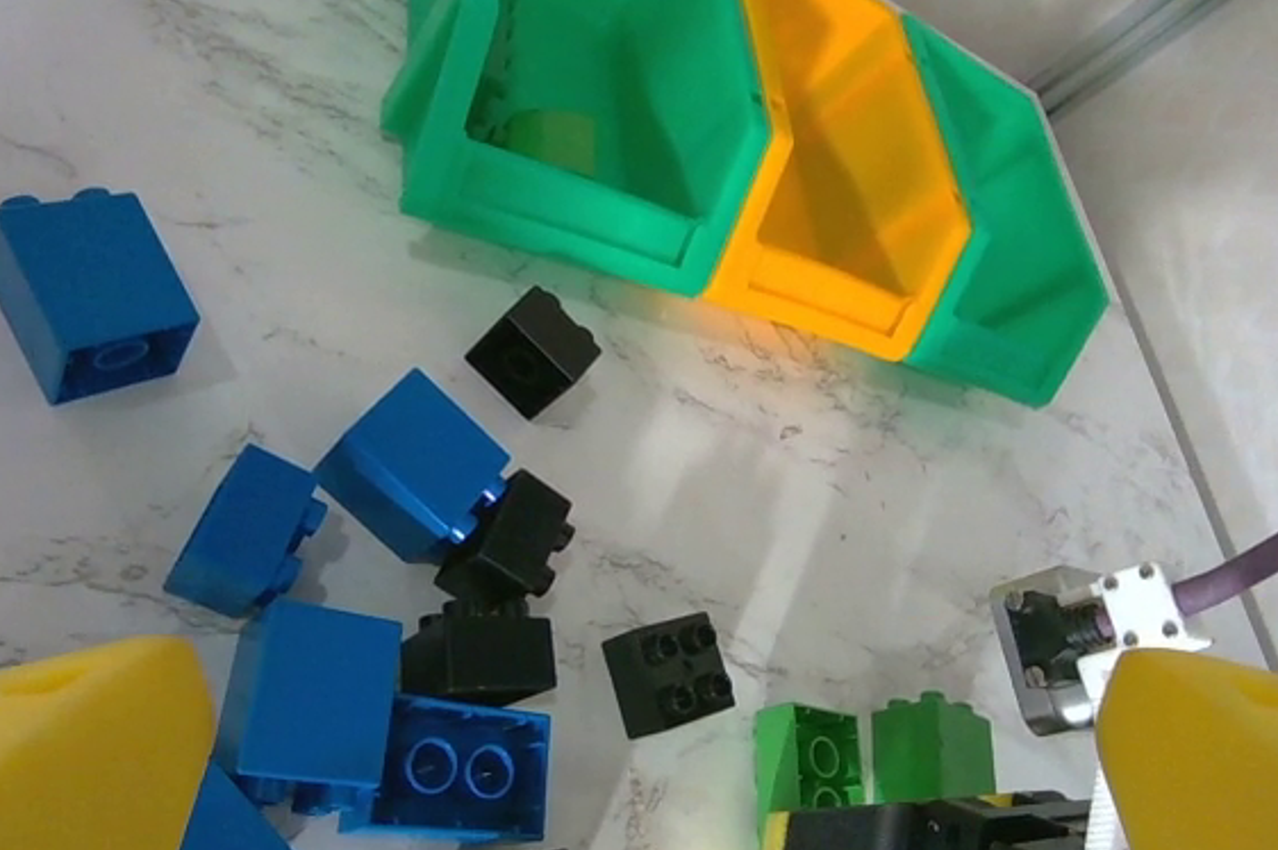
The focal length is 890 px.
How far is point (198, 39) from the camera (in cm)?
29.2
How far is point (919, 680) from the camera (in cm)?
37.2
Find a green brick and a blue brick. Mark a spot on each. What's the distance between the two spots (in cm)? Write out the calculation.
Green brick: at (808, 746), depth: about 29.3 cm
Blue brick: at (89, 292), depth: about 20.8 cm
Gap across the image: about 23.1 cm
Depth gap = 29.3 - 20.8 = 8.5 cm
Distance = sqrt(gap across the image^2 + depth gap^2) = sqrt(23.1^2 + 8.5^2) = 24.6 cm
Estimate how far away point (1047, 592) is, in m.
0.231
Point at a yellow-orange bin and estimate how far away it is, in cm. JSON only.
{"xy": [853, 232], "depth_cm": 44.0}
